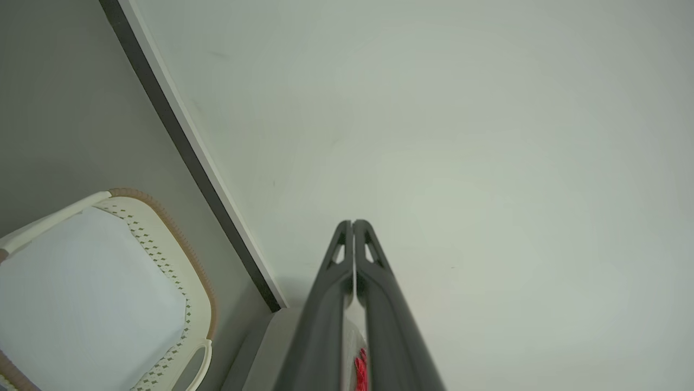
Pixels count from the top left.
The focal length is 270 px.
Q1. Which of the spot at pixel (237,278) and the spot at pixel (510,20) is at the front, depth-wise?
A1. spot at pixel (510,20)

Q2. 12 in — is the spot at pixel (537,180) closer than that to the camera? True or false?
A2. False.

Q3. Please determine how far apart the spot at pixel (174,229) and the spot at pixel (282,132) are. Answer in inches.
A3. 11.4

